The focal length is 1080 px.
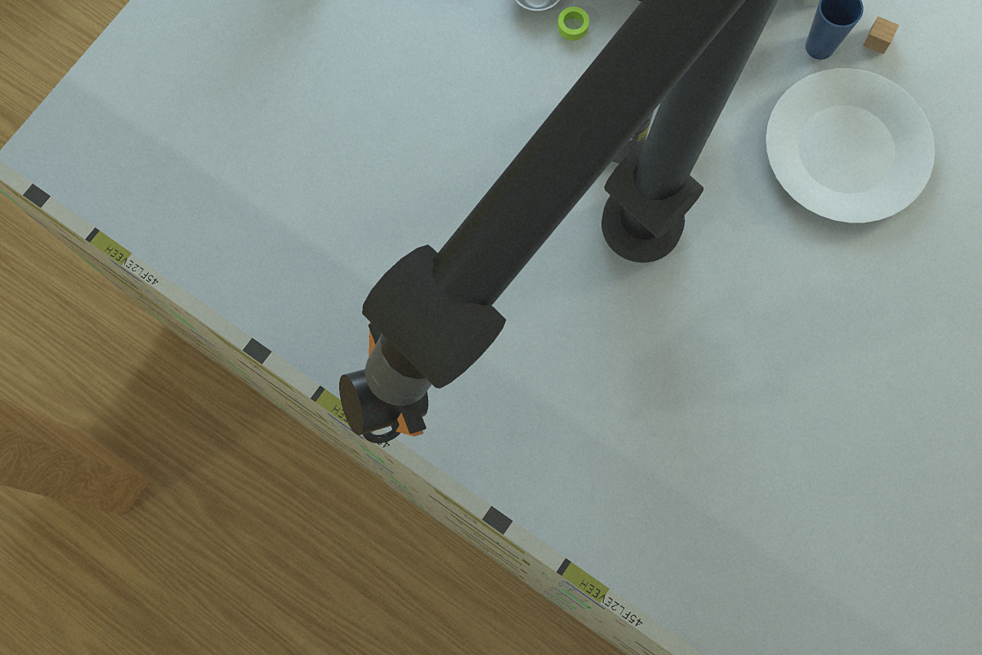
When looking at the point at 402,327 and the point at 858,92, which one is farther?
the point at 858,92

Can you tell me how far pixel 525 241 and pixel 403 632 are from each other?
5.358 ft

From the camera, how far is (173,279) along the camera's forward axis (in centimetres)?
163.1

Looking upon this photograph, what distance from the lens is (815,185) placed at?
5.391 feet

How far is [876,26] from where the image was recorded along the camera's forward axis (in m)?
1.68

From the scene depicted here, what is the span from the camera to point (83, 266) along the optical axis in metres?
2.64

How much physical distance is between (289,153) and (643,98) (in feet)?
2.82

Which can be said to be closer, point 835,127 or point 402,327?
point 402,327

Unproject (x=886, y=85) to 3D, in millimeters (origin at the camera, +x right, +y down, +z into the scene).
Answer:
(609, -373, 1668)

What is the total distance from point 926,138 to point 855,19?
0.21 m

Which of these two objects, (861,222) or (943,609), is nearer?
(943,609)

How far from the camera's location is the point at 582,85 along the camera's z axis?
0.95m

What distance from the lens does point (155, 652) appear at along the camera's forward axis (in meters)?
2.41

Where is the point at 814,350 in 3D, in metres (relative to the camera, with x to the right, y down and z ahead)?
(0.473, 0.034, 1.585)

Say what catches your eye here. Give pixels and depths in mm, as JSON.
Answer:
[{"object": "plate", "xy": [850, 145], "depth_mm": 1661}, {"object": "cup", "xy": [828, 33], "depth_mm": 1615}]

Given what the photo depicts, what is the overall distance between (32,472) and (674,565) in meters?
1.18

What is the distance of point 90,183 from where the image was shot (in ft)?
5.49

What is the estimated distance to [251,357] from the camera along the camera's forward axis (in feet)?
4.49
